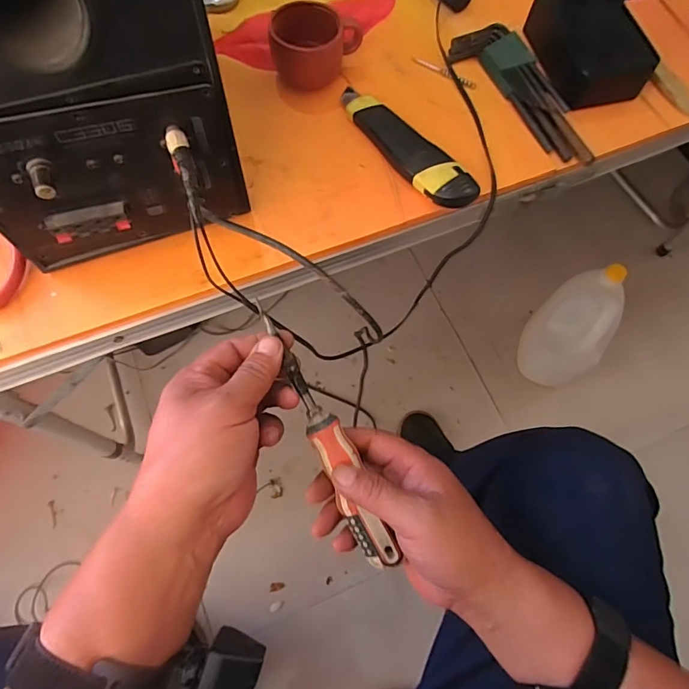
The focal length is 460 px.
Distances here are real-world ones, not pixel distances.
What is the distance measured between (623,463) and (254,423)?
0.299 metres

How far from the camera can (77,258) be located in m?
0.357

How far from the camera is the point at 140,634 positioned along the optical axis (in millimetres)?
225

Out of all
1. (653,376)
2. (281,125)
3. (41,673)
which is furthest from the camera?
(653,376)

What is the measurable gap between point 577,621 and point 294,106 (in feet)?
1.488

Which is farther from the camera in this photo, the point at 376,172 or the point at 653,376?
the point at 653,376

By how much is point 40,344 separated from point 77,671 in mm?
223

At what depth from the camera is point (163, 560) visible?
235 mm

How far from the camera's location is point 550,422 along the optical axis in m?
0.863

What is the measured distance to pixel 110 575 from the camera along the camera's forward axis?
229 millimetres

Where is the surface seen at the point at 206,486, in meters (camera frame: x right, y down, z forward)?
(-0.074, 0.076, 0.249)

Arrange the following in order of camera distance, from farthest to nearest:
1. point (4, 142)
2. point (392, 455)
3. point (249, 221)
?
point (249, 221) → point (392, 455) → point (4, 142)

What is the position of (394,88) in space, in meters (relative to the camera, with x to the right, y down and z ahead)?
(0.048, -0.246, 0.443)

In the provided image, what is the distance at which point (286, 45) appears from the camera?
408 mm

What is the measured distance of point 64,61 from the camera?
0.755 ft

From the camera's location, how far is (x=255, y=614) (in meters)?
0.744

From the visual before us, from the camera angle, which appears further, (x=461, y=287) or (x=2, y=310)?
(x=461, y=287)

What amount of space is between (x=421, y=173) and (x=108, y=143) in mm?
233

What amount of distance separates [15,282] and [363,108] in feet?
1.043

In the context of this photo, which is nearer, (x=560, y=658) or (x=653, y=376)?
(x=560, y=658)

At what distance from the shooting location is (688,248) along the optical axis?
1.009 m

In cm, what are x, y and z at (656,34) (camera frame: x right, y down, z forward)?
(33.4, -33.3, 49.6)

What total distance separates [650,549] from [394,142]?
14.91 inches
